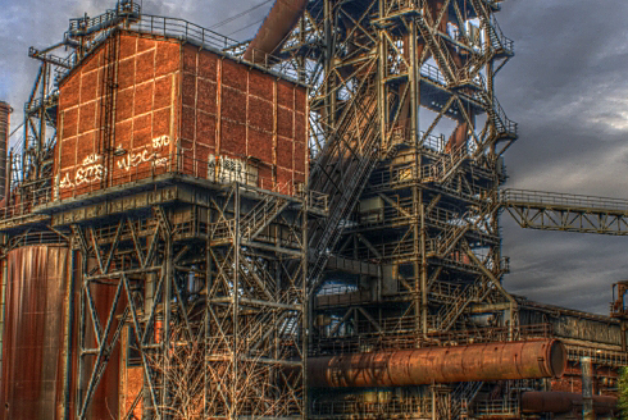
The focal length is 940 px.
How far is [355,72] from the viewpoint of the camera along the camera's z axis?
58.2 metres

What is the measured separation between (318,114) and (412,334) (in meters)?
15.8

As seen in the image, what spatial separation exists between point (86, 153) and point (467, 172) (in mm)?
23574

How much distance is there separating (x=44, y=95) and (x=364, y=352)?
90.1ft

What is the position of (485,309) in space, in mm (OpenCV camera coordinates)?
(9585, 5556, 52217)

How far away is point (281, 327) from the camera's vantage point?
4323 centimetres

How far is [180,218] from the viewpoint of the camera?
41531mm

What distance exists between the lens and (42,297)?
152 feet

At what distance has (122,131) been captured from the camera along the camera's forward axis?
1712 inches

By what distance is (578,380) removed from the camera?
165 ft

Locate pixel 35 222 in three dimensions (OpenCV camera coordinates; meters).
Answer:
(-14.50, 0.63, 48.91)

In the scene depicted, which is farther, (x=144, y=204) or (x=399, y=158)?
(x=399, y=158)

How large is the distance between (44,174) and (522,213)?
95.3 feet

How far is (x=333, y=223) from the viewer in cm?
5011

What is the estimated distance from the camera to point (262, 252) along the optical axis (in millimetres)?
42878

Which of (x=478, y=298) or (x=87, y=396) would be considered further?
(x=478, y=298)

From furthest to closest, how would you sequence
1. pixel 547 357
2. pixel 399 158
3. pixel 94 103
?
1. pixel 399 158
2. pixel 94 103
3. pixel 547 357

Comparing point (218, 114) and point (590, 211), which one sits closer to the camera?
point (218, 114)

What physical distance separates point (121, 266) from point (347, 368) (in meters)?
11.7

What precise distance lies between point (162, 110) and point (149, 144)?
160cm

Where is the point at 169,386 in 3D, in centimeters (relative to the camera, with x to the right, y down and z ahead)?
(-620, 759, 4036)

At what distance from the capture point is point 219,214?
41787mm

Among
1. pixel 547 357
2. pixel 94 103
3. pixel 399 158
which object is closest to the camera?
pixel 547 357
